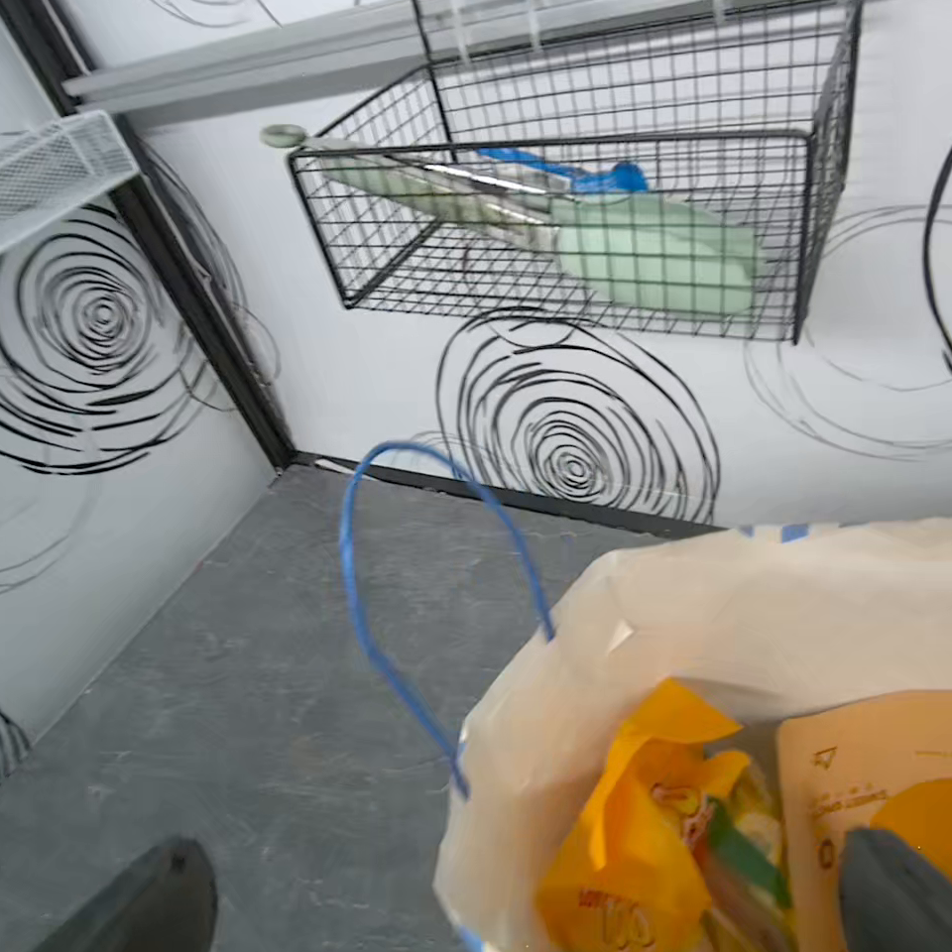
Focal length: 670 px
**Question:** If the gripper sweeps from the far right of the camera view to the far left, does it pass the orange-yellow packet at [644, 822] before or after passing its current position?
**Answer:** before

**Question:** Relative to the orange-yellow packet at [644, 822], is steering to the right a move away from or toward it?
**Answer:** toward

